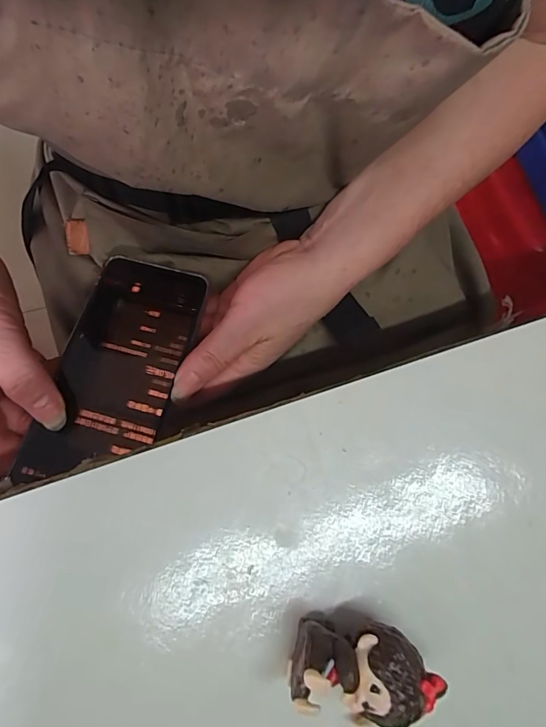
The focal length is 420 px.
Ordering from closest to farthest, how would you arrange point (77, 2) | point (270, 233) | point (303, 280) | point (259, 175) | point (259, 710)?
point (77, 2)
point (259, 710)
point (259, 175)
point (303, 280)
point (270, 233)

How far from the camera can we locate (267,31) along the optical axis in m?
0.136

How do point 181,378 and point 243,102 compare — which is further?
point 181,378

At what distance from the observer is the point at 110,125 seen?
0.159 metres

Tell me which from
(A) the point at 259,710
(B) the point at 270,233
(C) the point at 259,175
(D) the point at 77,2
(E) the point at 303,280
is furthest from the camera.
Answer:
(B) the point at 270,233

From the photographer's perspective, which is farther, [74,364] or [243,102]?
[74,364]

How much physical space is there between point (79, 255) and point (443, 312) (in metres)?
0.266

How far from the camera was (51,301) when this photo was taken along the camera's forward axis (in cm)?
31.4

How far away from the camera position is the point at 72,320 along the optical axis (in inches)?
12.15

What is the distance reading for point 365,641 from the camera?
14.5 cm

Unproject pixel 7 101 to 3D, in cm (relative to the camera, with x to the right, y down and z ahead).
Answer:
(-10.6, -10.5, 14.7)

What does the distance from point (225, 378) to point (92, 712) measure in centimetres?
15.9

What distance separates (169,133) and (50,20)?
5.7 centimetres

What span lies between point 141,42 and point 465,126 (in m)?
0.202

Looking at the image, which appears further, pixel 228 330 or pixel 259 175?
pixel 228 330

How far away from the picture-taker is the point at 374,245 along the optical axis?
0.250 meters

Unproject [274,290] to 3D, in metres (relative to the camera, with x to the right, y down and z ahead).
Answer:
(0.000, -0.044, 0.242)

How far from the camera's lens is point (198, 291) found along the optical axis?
278 mm

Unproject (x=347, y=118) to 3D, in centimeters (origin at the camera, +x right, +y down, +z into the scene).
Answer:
(3.6, -12.0, 19.6)

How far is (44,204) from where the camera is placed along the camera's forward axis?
29.4cm

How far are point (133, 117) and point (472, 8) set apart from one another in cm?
13.9

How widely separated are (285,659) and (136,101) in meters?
0.210

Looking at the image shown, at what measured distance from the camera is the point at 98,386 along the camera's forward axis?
25.2 cm
